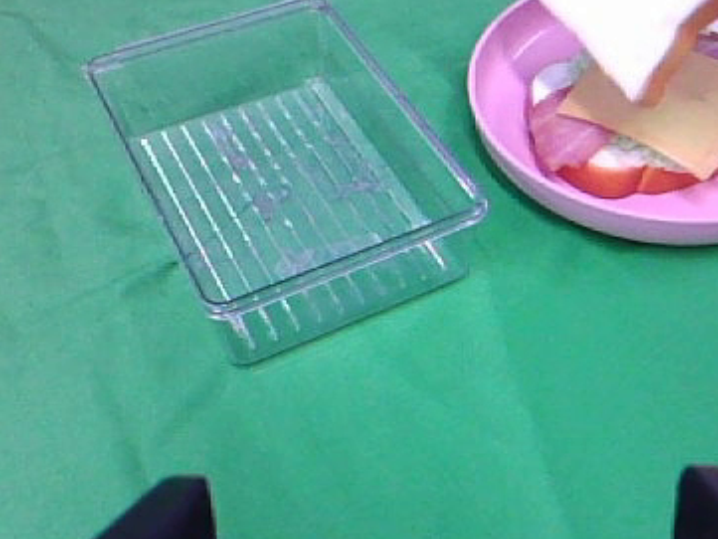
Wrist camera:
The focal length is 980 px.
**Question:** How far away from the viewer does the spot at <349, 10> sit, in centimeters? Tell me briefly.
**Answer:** The spot at <349, 10> sits about 62.4 centimeters away.

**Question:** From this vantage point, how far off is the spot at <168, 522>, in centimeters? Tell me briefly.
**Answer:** It's about 10.3 centimeters away.

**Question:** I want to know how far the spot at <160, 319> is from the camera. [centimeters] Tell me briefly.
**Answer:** The camera is 46.5 centimeters from the spot at <160, 319>.

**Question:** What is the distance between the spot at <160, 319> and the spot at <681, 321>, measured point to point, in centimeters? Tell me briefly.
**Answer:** Somewhere around 24.2 centimeters.

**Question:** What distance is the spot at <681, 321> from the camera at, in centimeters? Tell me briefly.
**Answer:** The camera is 44.7 centimeters from the spot at <681, 321>.

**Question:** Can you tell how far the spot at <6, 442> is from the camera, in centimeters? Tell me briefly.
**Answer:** Somewhere near 42.6 centimeters.

